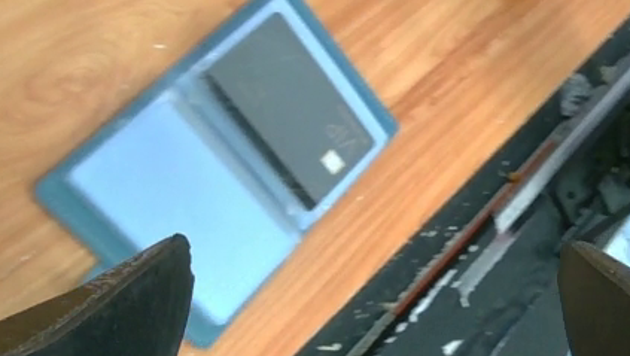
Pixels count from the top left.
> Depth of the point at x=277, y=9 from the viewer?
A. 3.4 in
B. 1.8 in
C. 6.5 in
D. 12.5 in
D.
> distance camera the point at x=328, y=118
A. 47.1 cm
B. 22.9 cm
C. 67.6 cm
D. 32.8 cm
D.
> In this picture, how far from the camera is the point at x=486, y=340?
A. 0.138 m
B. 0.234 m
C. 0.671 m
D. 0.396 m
D.
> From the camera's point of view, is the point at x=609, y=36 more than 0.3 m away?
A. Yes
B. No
A.
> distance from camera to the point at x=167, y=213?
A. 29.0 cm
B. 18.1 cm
A.
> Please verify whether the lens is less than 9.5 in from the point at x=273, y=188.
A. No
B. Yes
A.
